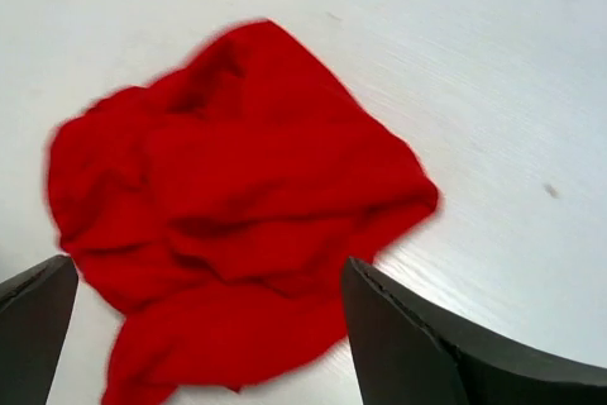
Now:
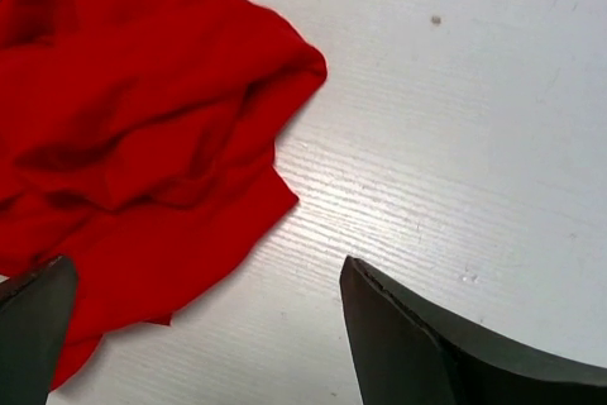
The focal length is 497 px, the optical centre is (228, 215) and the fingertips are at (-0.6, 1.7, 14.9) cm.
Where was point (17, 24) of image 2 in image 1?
[184, 94]
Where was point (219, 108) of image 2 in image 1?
[344, 222]
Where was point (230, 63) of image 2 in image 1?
[362, 185]
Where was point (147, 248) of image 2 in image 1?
[244, 322]
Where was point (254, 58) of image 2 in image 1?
[383, 185]
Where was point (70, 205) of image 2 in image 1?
[191, 266]
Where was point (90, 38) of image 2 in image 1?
[250, 131]
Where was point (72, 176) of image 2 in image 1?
[204, 244]
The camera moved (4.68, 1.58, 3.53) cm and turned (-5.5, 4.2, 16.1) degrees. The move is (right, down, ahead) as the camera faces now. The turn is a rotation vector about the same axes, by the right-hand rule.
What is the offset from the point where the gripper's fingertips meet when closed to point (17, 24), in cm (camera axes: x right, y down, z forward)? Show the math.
Match in image 1: (184, 94)
Lens distortion: small
Corrected for the turn = (184, 94) rotated by (5.5, -4.2, -16.1) degrees = (106, 64)
Disparity in x = 106 - 17 = 89 px
Pixels from centre = 106 - 228 = -122 px
Depth = (focal length * move right - pixels from centre * move ahead) / disparity = (497 * 4.68 - (-122) * 3.53) / 89 = (2325.96 - (-430.66)) / 89 = 2756.62 / 89 = 31.0 cm
Right of the camera ≈ -13.3 cm
Down from the camera ≈ -12.0 cm
Offset = (right, down, depth) - fingertips = (-13.3, -12.0, 31.0) - (-0.6, 1.7, 14.9) = (-12.7, -13.7, 16.1) cm
Between the fingers? no
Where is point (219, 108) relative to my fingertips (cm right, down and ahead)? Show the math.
Match in image 1: (344, 222)
Lens distortion: small
Corrected for the turn = (344, 222) rotated by (5.5, -4.2, -16.1) degrees = (298, 148)
Disparity in x = 298 - 219 = 79 px
Pixels from centre = 298 - 228 = 70 px
Depth = (focal length * move right - pixels from centre * move ahead) / disparity = (497 * 4.68 - 70 * 3.53) / 79 = (2325.96 - 247.1) / 79 = 2078.86 / 79 = 26.3 cm
Right of the camera = (x - centre x) * depth / focal length = (219 - 228) * 26.3 / 497 = -0.5 cm
Down from the camera = (y - centre y) * depth / focal length = (108 - 215) * 26.3 / 497 = -5.7 cm
Offset = (right, down, depth) - fingertips = (-0.5, -5.7, 26.3) - (-0.6, 1.7, 14.9) = (0.1, -7.4, 11.4) cm
Between the fingers? no
